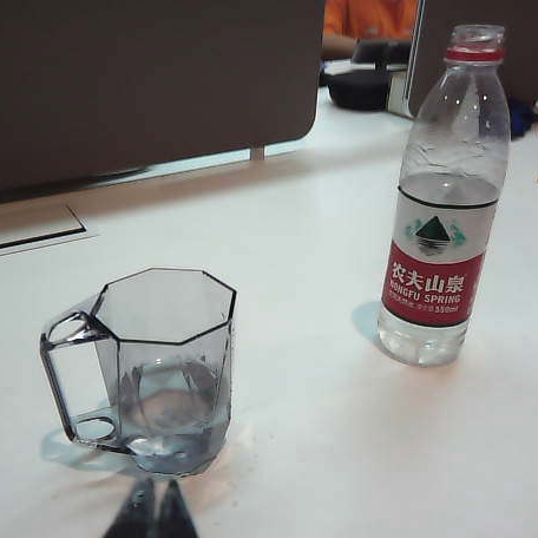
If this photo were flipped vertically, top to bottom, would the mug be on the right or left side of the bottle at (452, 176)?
Left.
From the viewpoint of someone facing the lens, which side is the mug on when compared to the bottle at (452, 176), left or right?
Right.
